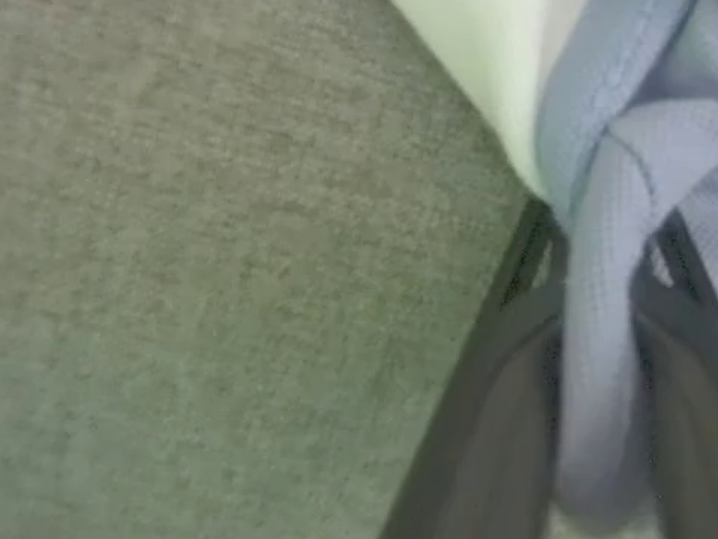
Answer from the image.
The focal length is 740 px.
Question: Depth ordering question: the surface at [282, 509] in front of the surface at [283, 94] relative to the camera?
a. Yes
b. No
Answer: b.

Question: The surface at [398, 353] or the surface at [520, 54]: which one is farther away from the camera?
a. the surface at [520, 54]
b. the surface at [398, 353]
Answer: b.

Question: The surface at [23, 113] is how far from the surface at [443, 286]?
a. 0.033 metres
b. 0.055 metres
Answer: b.

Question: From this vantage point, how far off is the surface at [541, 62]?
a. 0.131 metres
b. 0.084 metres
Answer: b.

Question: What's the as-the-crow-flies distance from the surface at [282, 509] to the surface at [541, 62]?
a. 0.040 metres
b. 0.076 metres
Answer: b.

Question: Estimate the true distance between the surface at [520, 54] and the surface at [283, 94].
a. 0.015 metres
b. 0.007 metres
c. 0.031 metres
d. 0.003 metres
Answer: c.

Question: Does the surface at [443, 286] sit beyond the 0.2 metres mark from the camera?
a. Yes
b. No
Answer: b.

